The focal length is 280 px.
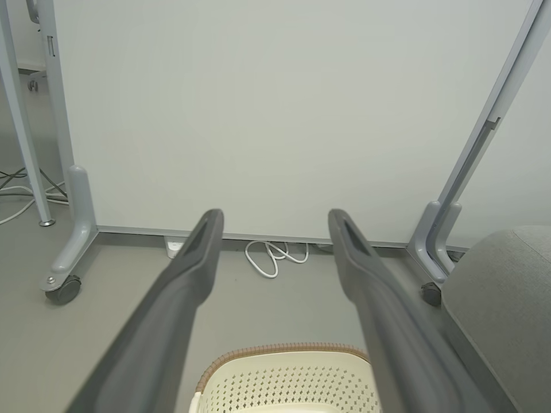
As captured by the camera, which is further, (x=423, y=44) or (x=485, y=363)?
(x=423, y=44)

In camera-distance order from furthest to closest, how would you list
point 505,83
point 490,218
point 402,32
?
point 490,218 > point 505,83 > point 402,32

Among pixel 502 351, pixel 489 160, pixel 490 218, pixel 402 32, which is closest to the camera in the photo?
pixel 502 351

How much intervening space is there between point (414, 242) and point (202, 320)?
679mm

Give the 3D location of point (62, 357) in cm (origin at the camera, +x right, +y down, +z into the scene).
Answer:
(-40.0, 28.5, 53.1)

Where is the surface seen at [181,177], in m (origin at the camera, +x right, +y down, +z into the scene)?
(-0.229, -0.071, 0.696)

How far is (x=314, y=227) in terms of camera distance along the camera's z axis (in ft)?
2.718

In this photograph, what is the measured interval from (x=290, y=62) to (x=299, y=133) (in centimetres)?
15.8

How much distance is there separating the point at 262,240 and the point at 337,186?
0.268 m

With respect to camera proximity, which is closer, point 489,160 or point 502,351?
point 502,351

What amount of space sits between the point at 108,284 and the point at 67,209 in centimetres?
38.2

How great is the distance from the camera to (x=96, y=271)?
0.718 meters

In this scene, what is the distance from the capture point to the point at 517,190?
2.742ft

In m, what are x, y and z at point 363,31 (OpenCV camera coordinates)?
(0.182, -0.364, 0.561)

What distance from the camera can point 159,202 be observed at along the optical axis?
727mm

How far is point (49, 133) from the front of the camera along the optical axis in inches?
52.74

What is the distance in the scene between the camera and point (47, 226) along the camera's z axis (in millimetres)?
822

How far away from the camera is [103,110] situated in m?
0.595

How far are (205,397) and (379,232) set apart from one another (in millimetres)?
660

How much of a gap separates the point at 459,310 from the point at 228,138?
2.096 ft

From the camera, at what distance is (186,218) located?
763mm

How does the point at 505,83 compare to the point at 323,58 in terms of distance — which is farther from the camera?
the point at 505,83

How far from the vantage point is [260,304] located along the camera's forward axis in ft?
2.327
